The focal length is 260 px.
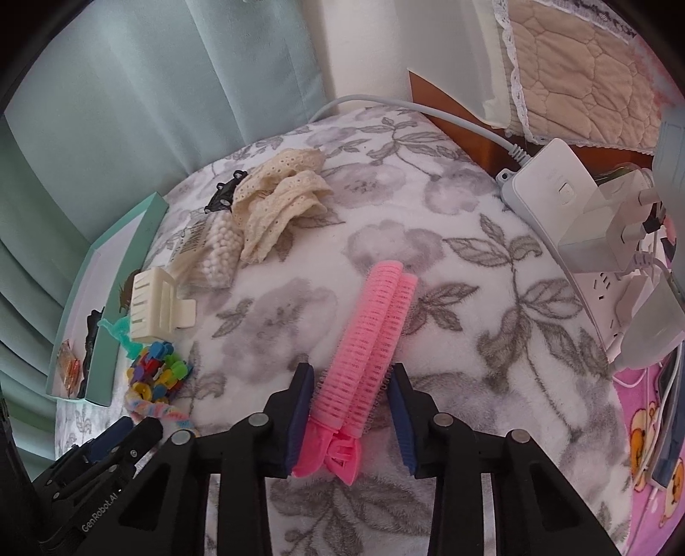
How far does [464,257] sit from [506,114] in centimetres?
12.8

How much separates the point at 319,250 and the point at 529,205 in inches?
5.97

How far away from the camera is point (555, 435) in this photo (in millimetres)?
86

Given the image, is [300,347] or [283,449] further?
[300,347]

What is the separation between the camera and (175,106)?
0.215 m

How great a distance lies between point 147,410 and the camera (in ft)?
0.367

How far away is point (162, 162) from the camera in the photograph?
0.925 ft

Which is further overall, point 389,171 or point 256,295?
point 389,171

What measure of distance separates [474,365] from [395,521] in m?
0.086

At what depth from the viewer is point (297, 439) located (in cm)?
8.0

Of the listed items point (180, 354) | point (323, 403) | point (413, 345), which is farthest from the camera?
point (180, 354)

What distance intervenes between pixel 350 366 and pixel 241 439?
57mm

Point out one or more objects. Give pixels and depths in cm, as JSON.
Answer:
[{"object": "pink hair roller clip", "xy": [373, 329], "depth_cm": 11.7}, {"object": "blanket", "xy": [278, 308], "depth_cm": 16.2}]

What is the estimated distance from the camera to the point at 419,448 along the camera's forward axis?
0.067 meters

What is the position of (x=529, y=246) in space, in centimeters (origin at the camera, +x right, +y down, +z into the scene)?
(11.8, -3.5, 13.9)

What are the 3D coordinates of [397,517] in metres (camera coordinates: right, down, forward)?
(0.023, 0.100, 0.090)

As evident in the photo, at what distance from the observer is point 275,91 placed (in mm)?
247

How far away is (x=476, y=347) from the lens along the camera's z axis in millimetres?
121
